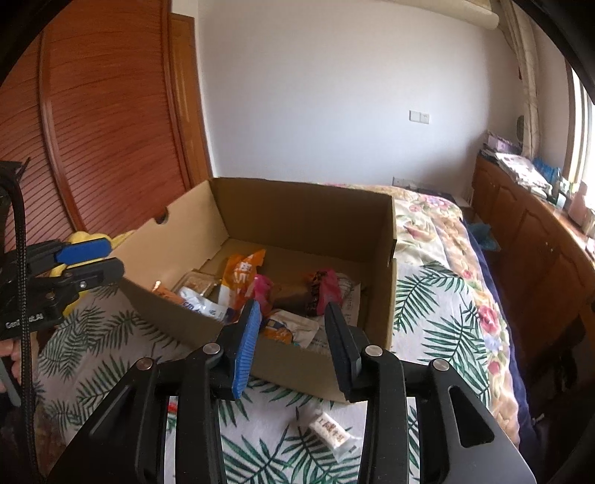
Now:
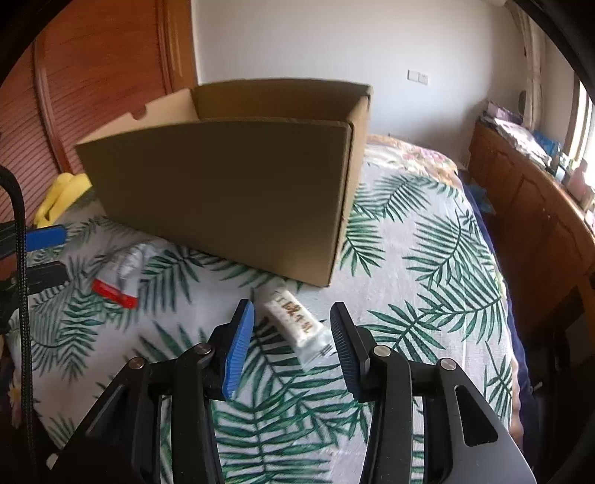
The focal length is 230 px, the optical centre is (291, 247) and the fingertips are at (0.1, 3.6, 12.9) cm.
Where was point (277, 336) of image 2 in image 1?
[317, 441]
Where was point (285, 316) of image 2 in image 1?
[325, 432]
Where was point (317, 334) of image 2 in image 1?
[346, 440]
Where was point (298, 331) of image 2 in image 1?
[334, 441]
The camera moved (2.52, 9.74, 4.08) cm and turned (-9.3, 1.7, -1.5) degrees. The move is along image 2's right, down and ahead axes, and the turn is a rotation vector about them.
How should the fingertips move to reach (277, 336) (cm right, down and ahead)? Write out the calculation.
In image 1: (317, 441)
Lens distortion: too large to triangulate
Estimated depth ~ 14.7 cm
Right of the camera ~ -1.0 cm
Down from the camera ~ 6.0 cm
Offset = (right, down, depth) - fingertips = (-1.0, 6.0, 14.7) - (0.1, 3.6, 12.9) = (-1.1, 2.4, 1.8) cm
Between the fingers? no
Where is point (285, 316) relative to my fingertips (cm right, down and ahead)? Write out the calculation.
In image 1: (325, 432)
Lens distortion: too large to triangulate
Estimated depth ~ 14.2 cm
Right of the camera = (x - centre x) * depth / focal length = (285 - 291) * 14.2 / 230 = -0.4 cm
Down from the camera = (y - centre y) * depth / focal length = (316 - 247) * 14.2 / 230 = 4.3 cm
Offset = (right, down, depth) - fingertips = (-0.4, 4.3, 14.2) - (0.1, 3.6, 12.9) = (-0.5, 0.7, 1.3) cm
Between the fingers? maybe
